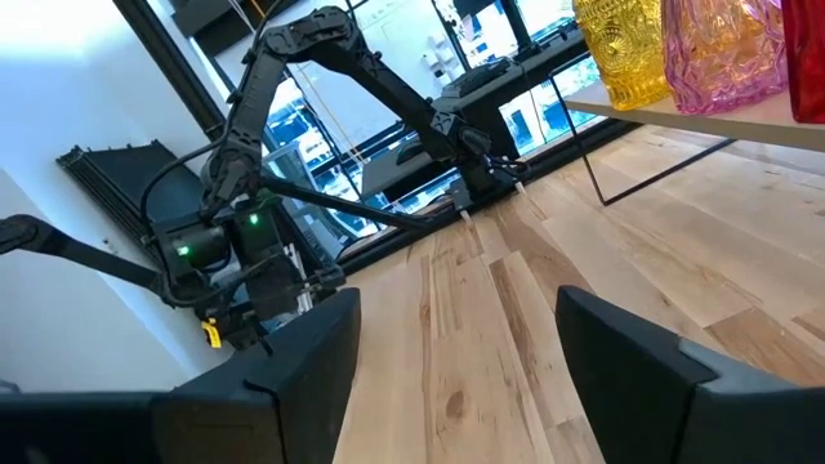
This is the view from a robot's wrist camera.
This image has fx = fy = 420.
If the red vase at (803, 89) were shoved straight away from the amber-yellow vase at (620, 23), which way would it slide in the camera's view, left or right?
right
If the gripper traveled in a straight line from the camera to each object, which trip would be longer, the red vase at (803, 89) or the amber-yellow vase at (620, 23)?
the amber-yellow vase
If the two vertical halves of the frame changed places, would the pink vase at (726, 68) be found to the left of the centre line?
yes
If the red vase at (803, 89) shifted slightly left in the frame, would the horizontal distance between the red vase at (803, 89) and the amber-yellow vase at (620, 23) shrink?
yes
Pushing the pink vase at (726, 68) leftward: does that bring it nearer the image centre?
yes
